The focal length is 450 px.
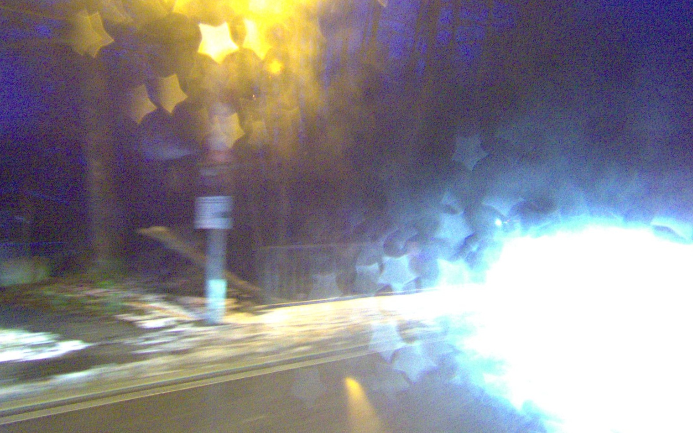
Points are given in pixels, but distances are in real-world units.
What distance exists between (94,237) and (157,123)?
1516 cm

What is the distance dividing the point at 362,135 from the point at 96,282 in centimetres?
1535

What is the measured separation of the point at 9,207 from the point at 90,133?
2797cm

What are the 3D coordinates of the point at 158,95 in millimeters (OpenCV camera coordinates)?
(-8416, -5202, 19396)

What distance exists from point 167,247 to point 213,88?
3177 mm

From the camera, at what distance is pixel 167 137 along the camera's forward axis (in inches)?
858

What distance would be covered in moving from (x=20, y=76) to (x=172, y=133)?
1257cm

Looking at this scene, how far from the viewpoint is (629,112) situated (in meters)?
28.0

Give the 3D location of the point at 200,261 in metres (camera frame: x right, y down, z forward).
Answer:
(-2.80, 0.82, 8.47)

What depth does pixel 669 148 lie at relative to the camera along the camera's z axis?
1184 inches

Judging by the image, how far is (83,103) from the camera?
8.42m

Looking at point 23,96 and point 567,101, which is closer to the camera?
point 23,96

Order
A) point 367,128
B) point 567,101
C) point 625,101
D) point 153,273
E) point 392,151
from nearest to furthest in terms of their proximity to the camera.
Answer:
point 153,273
point 567,101
point 367,128
point 392,151
point 625,101

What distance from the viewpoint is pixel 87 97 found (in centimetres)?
840

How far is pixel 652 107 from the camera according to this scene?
29.6 meters

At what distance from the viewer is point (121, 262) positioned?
9258mm

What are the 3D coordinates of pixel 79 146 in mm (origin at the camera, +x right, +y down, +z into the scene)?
(-5236, -1318, 8450)

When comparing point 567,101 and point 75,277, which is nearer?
point 75,277

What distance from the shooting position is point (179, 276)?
31.7ft

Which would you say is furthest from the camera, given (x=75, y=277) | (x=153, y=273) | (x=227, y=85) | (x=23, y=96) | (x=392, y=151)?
(x=392, y=151)

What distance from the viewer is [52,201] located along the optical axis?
107 ft

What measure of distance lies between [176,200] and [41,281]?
16.0m

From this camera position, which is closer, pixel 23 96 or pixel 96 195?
pixel 96 195
